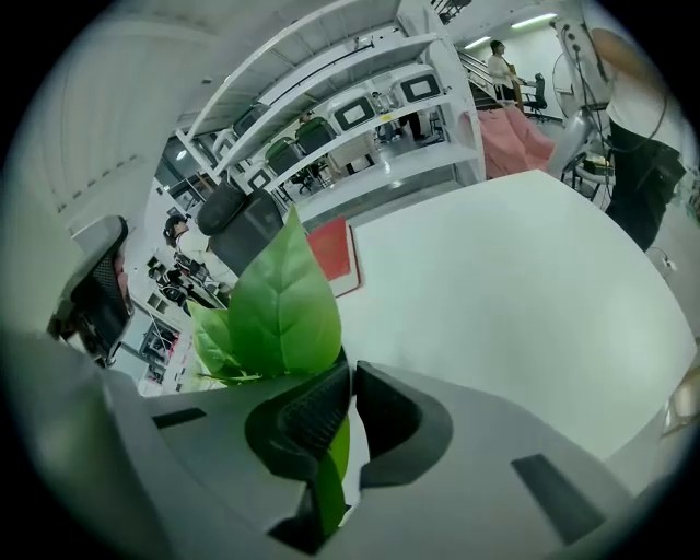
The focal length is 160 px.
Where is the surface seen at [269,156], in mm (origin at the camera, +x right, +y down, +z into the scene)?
(-687, -1037, 1089)

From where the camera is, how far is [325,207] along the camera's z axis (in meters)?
1.32

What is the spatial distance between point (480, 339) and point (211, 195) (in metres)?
1.06

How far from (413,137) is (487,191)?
427.5cm

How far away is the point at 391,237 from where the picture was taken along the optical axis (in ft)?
1.28

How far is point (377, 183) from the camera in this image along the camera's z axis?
115.1 centimetres

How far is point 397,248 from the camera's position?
0.35m

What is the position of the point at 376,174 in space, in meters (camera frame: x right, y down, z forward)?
(0.211, -0.939, 1.281)

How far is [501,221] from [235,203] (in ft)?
3.00

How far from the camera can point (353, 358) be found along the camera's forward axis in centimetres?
25.0

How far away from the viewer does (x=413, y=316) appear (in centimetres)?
24.6

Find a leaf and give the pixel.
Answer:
(329, 471)

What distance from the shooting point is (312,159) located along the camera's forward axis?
1002 millimetres

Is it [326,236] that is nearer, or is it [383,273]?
[383,273]

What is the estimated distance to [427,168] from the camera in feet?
3.18

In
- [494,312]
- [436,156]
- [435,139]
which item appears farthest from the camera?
[435,139]

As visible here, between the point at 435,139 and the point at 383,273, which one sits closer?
the point at 383,273

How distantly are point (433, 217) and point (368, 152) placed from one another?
2700mm
